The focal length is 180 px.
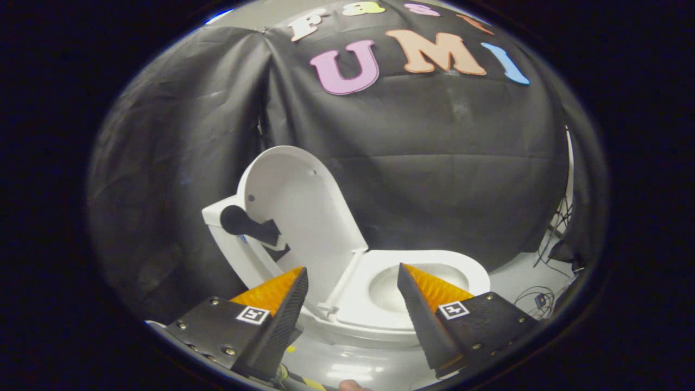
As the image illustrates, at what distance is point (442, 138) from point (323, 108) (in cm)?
55.8

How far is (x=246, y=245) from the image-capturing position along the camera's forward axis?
27.8cm

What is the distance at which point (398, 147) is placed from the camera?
0.669m

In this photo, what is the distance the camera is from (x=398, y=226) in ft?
2.619

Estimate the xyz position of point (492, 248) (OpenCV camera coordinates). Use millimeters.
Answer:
(666, 252, 623)

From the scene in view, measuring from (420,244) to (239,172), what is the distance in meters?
0.871

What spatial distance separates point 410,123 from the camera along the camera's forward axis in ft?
2.002

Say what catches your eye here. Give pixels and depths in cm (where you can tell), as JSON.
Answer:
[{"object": "black cloth wall", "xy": [434, 163], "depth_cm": 62.7}, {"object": "dark rounded fitting", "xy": [239, 221]}, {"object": "pale floor", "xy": [510, 277]}, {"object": "white glossy toilet", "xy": [380, 326]}, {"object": "open bowl", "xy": [391, 290]}, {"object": "white ring-shaped seat", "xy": [358, 293]}]

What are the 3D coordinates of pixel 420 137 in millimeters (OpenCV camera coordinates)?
(265, -290, 616)

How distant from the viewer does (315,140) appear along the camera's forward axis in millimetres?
817

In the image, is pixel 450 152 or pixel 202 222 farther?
pixel 450 152

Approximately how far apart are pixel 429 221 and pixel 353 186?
0.393m

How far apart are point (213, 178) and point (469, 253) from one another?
3.741 ft

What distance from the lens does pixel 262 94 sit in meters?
0.668

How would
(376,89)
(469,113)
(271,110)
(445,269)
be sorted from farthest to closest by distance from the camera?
(271,110)
(376,89)
(469,113)
(445,269)

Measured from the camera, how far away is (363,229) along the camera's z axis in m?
0.894

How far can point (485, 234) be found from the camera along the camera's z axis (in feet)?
2.030

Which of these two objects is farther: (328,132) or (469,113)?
(328,132)
